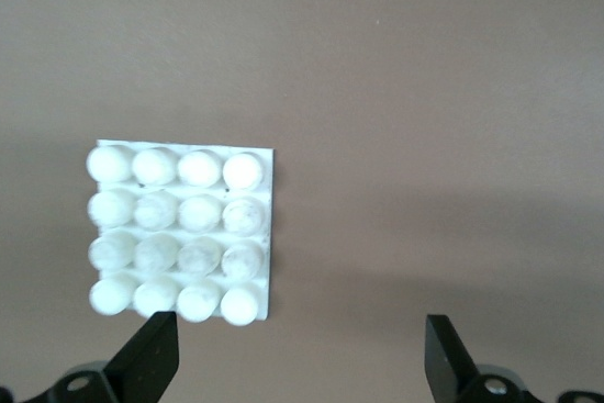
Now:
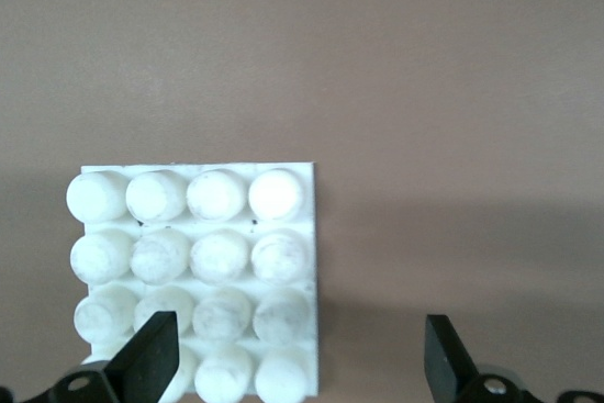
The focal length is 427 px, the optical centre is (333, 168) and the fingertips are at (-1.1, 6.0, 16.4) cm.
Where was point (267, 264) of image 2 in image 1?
[233, 221]
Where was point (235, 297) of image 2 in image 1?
[209, 243]
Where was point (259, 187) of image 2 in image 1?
[231, 164]
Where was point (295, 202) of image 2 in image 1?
[257, 177]
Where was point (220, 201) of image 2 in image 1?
[202, 173]
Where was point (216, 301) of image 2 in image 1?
[195, 245]
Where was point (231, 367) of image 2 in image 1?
[204, 293]
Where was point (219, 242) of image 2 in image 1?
[200, 202]
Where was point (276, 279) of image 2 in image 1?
[239, 232]
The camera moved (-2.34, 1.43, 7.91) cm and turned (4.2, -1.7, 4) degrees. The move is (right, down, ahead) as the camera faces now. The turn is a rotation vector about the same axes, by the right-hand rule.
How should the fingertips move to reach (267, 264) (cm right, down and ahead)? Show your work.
In image 1: (233, 221)
Lens distortion: small
With the camera's turn undone = (233, 221) rotated by (-4.2, 1.7, -4) degrees = (250, 259)
Parallax in x = 250 - 267 = -17 px
Pixels from centre = 250 - 333 = -83 px
Depth = (focal length * move right - pixels from centre * move ahead) / parallax = (427 * (-2.34) - (-83) * 7.91) / (-17) = (-999.18 - (-656.53)) / (-17) = -342.65 / (-17) = 20.2 cm
Right of the camera = (x - centre x) * depth / focal length = (267 - 333) * 20.2 / 427 = -3.1 cm
Down from the camera = (y - centre y) * depth / focal length = (264 - 168) * 20.2 / 427 = 4.5 cm
Offset = (right, down, depth) - fingertips = (-3.1, 4.5, 20.2) - (-1.1, 6.0, 16.4) = (-2.0, -1.5, 3.8) cm
Between the fingers? no
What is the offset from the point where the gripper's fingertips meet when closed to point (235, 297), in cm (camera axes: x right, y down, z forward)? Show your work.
In image 1: (209, 243)
Lens distortion: small
With the camera's turn undone = (209, 243) rotated by (-4.2, 1.7, -4) degrees = (227, 283)
Parallax in y = 283 - 297 = -14 px
Pixels from centre = 283 - 168 = 115 px
Depth = (focal length * move down - pixels from centre * move ahead) / parallax = (427 * 1.43 - 115 * 7.91) / (-14) = (610.61 - 909.65) / (-14) = -299.04 / (-14) = 21.4 cm
Right of the camera = (x - centre x) * depth / focal length = (235 - 333) * 21.4 / 427 = -4.9 cm
Down from the camera = (y - centre y) * depth / focal length = (297 - 168) * 21.4 / 427 = 6.5 cm
Offset = (right, down, depth) - fingertips = (-4.9, 6.5, 21.4) - (-1.1, 6.0, 16.4) = (-3.8, 0.5, 5.0) cm
Between the fingers? no
